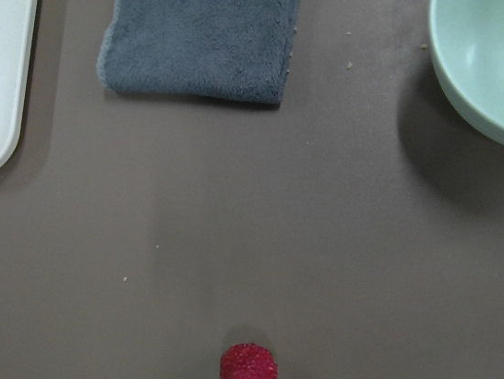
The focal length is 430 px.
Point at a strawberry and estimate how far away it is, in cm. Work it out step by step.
Position in the image: (248, 372)
Endpoints: (220, 373), (277, 373)
Apparent size = 277 − 220 = 57 px
True size ≈ 3.1 cm
Distance = focal length × true size ÷ apparent size = 430 × 3.1 ÷ 57 = 23.4 cm
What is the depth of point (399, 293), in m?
0.24
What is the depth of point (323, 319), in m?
0.25
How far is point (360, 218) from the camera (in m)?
0.25
